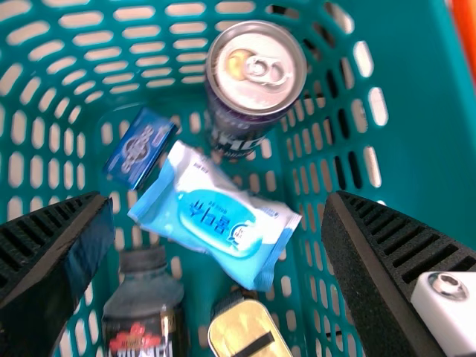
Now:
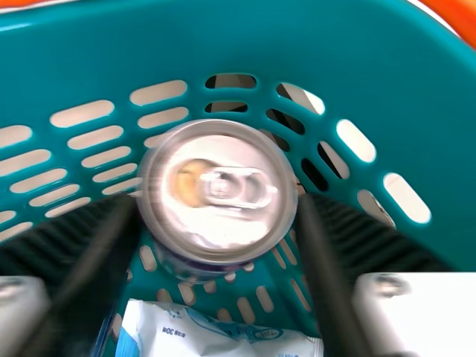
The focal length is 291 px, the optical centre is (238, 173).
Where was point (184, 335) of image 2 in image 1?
[206, 172]
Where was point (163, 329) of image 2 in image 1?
[194, 164]
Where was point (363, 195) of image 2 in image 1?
[355, 103]
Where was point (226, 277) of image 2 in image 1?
[247, 156]
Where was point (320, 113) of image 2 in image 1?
[348, 32]
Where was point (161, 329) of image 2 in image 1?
[193, 163]
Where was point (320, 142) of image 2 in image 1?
[343, 57]
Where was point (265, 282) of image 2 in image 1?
[275, 168]
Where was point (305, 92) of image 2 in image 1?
[343, 13]
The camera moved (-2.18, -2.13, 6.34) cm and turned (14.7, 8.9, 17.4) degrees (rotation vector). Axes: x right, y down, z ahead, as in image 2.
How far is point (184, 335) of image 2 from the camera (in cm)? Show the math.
Same point in image 1: (206, 172)
Lens distortion: small
With the camera's turn undone = (206, 172) rotated by (-14.7, -8.9, -17.4) degrees = (171, 266)
Disparity in y = 266 - 335 = -69 px
Pixels from centre = 266 - 173 = 93 px
Depth = (focal length * move down - pixels from centre * move ahead) / disparity = (291 * (-2.13) - 93 * 6.34) / (-69) = (-619.83 - 589.62) / (-69) = -1209.45 / (-69) = 17.5 cm
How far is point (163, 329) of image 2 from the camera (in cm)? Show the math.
Same point in image 1: (194, 164)
Lens distortion: small
With the camera's turn undone = (194, 164) rotated by (-14.7, -8.9, -17.4) degrees = (156, 262)
Disparity in y = 262 - 329 = -67 px
Pixels from centre = 262 - 173 = 89 px
Depth = (focal length * move down - pixels from centre * move ahead) / disparity = (291 * (-2.13) - 89 * 6.34) / (-67) = (-619.83 - 564.26) / (-67) = -1184.09 / (-67) = 17.7 cm
